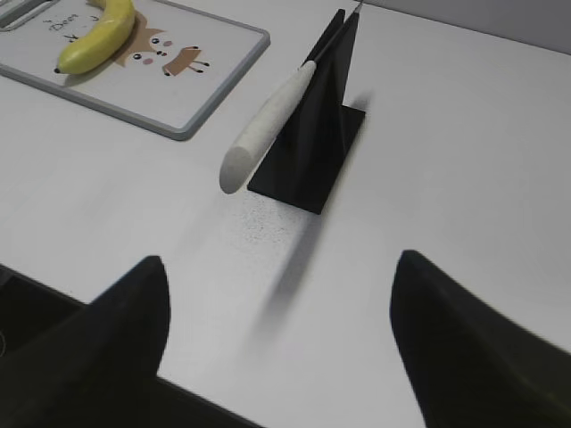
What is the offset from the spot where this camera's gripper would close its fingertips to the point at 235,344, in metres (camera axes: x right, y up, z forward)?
(-0.039, -0.089, 0.221)

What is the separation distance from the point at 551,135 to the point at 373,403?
0.36 meters

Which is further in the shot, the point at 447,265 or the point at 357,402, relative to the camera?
the point at 447,265

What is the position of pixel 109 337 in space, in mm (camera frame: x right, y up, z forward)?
(-33, -26, 83)

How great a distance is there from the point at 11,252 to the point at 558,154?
549 mm

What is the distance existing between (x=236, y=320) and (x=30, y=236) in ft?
0.66

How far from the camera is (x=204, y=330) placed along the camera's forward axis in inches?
13.69

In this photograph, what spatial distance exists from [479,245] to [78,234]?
0.36 meters

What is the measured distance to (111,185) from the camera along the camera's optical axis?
43.1 cm

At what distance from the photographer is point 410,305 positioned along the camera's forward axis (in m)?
0.11

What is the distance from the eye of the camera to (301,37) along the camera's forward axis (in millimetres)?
592

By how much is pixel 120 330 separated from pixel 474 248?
375 mm

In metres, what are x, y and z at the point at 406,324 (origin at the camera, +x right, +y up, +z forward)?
(0.030, -0.032, 0.111)

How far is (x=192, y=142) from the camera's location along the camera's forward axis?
0.47m

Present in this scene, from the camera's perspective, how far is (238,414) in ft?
1.03

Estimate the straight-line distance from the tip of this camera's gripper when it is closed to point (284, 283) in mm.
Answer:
257

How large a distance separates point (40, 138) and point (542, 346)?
50.0 cm

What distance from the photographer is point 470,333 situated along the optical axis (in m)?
0.08

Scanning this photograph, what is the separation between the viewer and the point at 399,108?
0.51 m

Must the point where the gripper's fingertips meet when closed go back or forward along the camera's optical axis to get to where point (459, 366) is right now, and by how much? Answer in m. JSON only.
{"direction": "back", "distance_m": 0.038}

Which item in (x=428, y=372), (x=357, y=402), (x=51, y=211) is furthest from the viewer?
(x=51, y=211)

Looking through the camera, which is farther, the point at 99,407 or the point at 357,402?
the point at 357,402

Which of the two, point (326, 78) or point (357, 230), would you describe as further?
point (357, 230)

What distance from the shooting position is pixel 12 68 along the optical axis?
521 millimetres

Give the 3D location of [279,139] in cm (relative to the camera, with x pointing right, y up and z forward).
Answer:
(-0.6, 4.8, 36.2)

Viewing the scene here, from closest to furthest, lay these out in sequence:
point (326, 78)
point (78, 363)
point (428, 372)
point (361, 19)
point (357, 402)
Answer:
point (78, 363), point (428, 372), point (357, 402), point (326, 78), point (361, 19)

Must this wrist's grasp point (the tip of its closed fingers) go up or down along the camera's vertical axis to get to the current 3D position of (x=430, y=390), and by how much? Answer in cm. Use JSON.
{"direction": "down", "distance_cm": 1.8}
